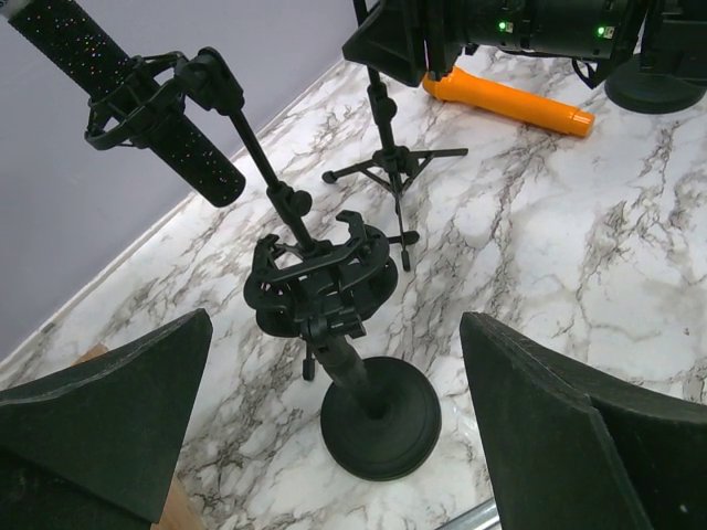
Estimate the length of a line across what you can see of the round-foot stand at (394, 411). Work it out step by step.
Real span ≈ 10.7 cm
Edges: (333, 458), (430, 384)
Apparent span = √((430 - 333)² + (458 - 384)²) = 122 px
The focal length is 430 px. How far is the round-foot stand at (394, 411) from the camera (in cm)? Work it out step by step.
Depth = focal length · real span / apparent span = 430 · 10.7 / 122 = 37.7 cm
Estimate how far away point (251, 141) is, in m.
0.32
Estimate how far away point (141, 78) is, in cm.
29.7
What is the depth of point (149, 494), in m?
0.10
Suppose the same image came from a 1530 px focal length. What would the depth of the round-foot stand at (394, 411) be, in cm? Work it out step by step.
Depth = focal length · real span / apparent span = 1530 · 10.7 / 122 = 134.2 cm
